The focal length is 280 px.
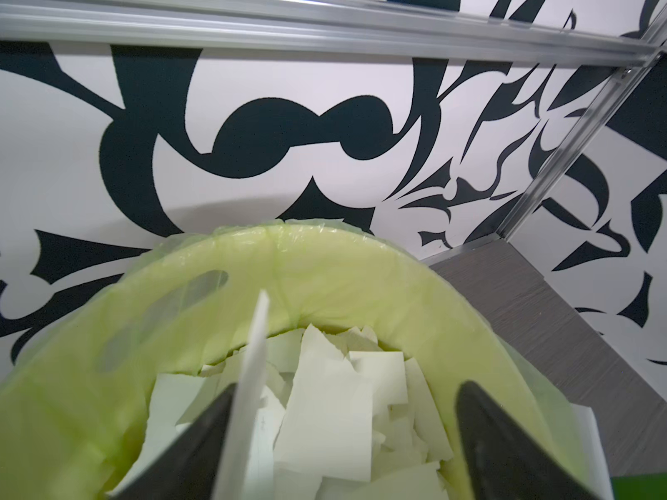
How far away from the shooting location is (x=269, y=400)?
0.753ft

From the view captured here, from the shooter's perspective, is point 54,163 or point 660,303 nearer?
point 54,163

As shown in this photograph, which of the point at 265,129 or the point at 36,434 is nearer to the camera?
the point at 36,434

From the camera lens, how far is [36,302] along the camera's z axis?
289mm

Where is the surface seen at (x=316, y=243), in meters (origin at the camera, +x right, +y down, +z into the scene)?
(-0.012, -0.005, 0.214)

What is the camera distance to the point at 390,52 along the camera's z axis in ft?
0.814

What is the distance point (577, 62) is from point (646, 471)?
0.603 metres

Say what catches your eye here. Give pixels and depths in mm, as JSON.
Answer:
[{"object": "takeout receipts", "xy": [329, 415], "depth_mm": 220}]

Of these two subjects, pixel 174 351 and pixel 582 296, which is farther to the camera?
pixel 582 296

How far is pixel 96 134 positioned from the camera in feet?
0.700

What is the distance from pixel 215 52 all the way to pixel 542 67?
0.454m

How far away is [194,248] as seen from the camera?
0.604ft

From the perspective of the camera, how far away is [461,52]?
28.3 centimetres

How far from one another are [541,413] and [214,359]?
25.0 cm

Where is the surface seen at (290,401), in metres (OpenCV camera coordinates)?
(-0.034, 0.113, 0.230)

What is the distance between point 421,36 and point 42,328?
47.5 centimetres

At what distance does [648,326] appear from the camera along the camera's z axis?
1.824 ft

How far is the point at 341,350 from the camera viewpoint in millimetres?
264
